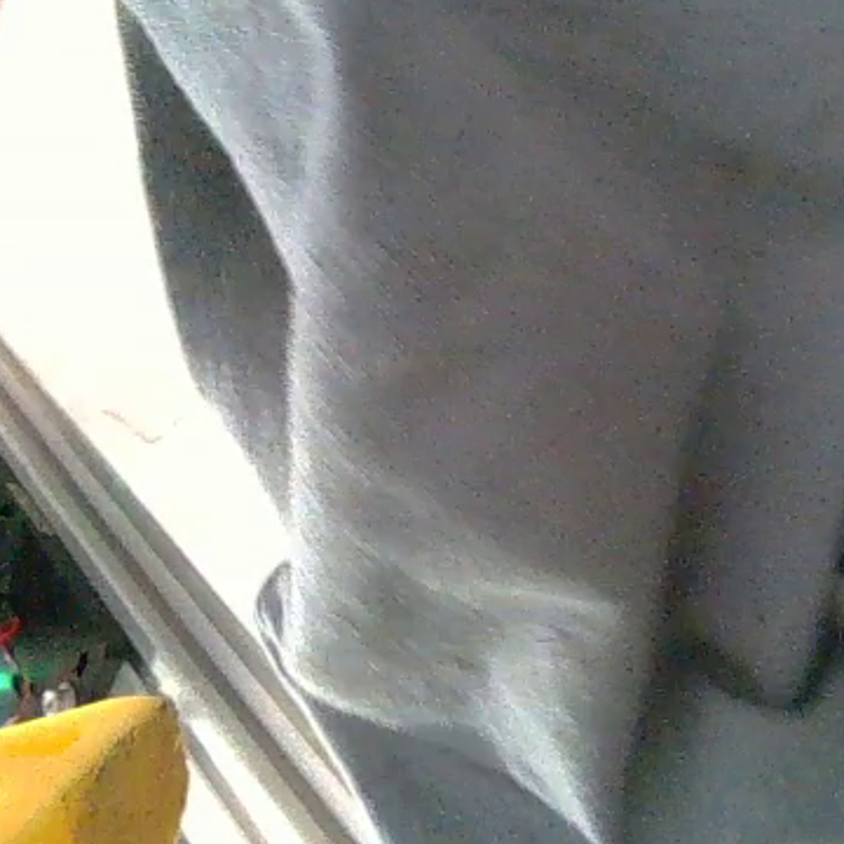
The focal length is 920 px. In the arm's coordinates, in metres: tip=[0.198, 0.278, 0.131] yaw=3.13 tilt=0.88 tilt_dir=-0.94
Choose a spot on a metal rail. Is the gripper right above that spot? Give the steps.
Metal rail: pixel (116, 531)
Going straight down, the gripper lands at: (706, 708)
Offset right in the picture ≈ -0.291 m
Offset up in the picture ≈ 0.043 m
Picture right, in the arm's axes = (cos(yaw), sin(yaw)) = (cos(3.13), sin(3.13)) = (-1.000, 0.012)
Picture up, in the arm's axes = (-sin(yaw), cos(yaw)) = (-0.012, -1.000)
Move = offset right · picture right + offset up · picture up = -0.291 · (-1.000, 0.012) + 0.043 · (-0.012, -1.000) = (0.290, -0.046) m
Goal = tip + move = (0.198, 0.278) + (0.290, -0.046) = (0.488, 0.232) m
Length of the move = √(0.290² + (-0.046)²) = 0.294 m
Lined up (within 0.02 m)? 0.294 ≥ 0.02, so no
